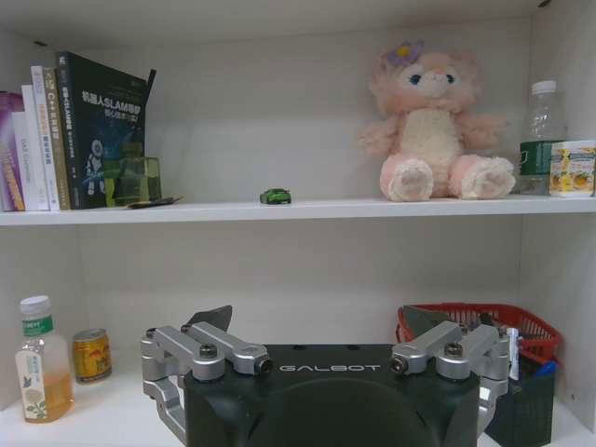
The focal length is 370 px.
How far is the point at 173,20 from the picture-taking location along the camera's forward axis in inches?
24.79

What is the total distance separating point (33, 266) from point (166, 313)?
274 millimetres

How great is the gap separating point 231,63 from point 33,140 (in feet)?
1.245

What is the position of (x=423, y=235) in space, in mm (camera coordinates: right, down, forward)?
(250, 12, 745)

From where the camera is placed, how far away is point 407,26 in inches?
27.02

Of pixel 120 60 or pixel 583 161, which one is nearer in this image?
pixel 583 161

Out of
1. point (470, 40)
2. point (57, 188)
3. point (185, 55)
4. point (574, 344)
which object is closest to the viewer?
point (574, 344)

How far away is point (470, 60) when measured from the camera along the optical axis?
630mm

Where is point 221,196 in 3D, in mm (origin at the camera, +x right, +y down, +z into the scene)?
(-168, -68, 777)

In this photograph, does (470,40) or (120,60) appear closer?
(470,40)

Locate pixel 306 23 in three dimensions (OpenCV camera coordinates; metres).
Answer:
(0.012, -0.371, 0.658)

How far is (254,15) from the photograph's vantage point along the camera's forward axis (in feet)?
2.029

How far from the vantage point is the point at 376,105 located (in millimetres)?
718

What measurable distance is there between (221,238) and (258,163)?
0.180 m

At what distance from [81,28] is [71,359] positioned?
654 millimetres

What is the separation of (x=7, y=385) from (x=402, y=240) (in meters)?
0.777

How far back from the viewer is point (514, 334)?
0.558 meters

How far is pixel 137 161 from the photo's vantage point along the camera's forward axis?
658mm

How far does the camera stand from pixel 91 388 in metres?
0.690

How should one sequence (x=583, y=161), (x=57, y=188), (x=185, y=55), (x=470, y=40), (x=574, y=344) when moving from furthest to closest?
1. (x=185, y=55)
2. (x=470, y=40)
3. (x=57, y=188)
4. (x=574, y=344)
5. (x=583, y=161)

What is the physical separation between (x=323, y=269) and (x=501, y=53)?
537 millimetres

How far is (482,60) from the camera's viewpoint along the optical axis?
0.687 m

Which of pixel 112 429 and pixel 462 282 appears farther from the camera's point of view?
pixel 462 282
